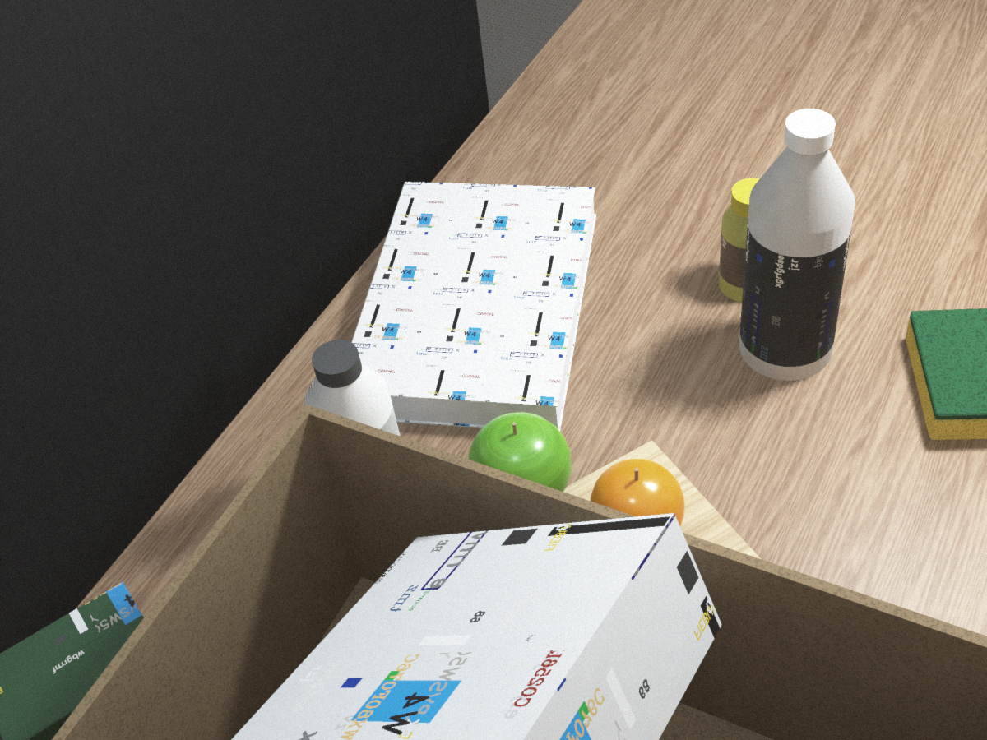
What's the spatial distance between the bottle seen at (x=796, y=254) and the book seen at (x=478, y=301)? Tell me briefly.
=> ~0.251 m
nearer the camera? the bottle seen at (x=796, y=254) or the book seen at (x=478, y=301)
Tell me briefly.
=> The bottle, I think.
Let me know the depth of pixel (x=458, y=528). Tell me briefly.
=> Estimated at 0.706 m.
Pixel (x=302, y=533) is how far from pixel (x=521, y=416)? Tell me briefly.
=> Roughly 0.174 m.
